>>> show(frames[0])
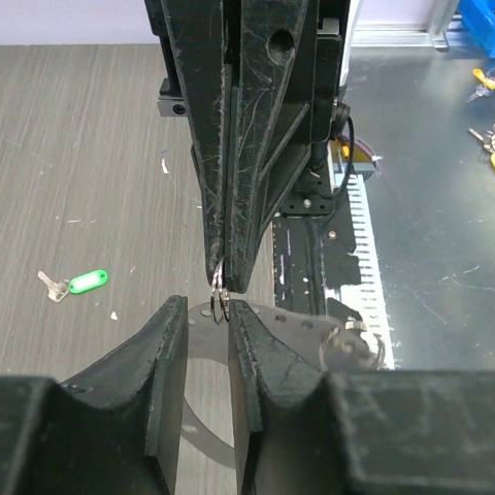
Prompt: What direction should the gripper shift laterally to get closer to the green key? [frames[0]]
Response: left

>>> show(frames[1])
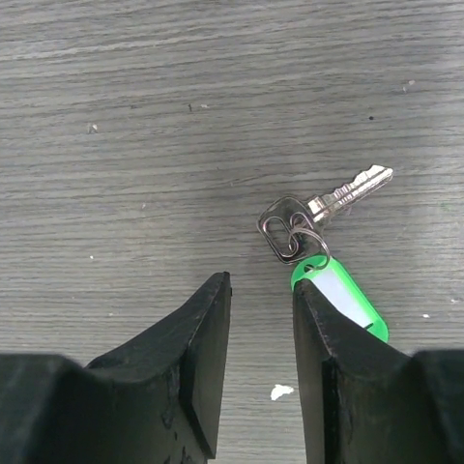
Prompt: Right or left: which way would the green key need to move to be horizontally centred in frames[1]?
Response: left

